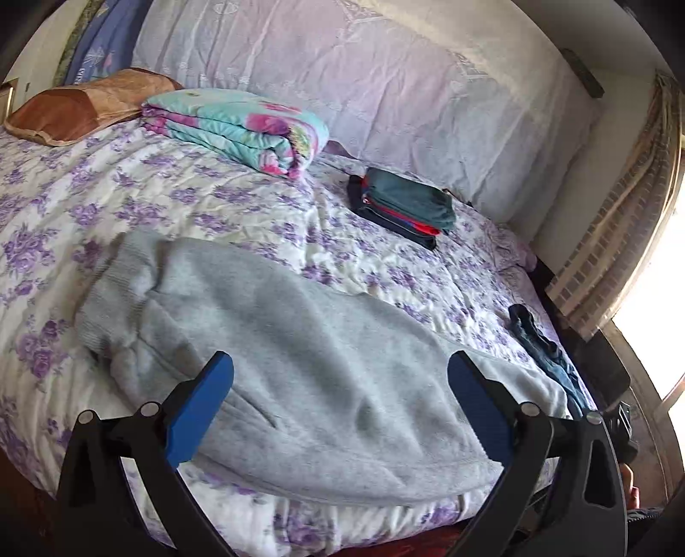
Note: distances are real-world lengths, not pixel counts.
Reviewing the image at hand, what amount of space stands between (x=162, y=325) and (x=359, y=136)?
0.92 metres

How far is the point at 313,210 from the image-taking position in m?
0.48

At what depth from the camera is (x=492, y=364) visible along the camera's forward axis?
1.058 ft

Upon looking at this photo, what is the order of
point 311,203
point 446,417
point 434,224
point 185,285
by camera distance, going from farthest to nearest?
1. point 434,224
2. point 311,203
3. point 446,417
4. point 185,285

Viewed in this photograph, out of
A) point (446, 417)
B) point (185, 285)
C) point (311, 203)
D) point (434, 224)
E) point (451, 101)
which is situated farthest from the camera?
point (451, 101)

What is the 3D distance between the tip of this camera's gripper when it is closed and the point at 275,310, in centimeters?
6.8

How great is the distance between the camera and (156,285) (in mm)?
134

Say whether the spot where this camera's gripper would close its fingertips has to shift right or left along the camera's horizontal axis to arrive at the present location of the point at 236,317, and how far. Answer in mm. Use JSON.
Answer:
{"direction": "left", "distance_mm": 69}

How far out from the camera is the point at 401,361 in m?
0.24

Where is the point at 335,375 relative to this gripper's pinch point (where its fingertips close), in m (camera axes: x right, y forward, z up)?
(-0.003, 0.053, -0.033)

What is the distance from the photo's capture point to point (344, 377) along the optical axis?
0.610 ft

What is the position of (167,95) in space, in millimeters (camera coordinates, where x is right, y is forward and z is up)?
(-412, 406, 445)

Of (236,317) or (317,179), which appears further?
(317,179)

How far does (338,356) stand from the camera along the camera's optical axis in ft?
0.63

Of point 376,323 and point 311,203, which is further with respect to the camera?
point 311,203

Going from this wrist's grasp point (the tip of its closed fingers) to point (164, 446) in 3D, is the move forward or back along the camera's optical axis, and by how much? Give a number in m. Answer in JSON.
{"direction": "back", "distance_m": 0.080}

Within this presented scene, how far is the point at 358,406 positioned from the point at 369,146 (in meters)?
0.90

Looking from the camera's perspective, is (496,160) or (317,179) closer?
(317,179)

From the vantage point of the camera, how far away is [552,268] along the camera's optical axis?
2.945 ft

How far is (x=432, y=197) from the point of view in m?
0.66

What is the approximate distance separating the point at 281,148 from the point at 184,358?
480 millimetres

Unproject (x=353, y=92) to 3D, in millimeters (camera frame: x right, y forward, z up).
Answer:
(47, 732, 644)

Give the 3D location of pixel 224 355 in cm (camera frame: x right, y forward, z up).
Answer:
(-4.7, 9.7, -3.0)

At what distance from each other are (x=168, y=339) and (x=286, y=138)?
1.585 feet

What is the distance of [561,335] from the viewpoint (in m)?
0.74

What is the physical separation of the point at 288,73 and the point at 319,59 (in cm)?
11.5

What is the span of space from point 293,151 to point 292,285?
40.4cm
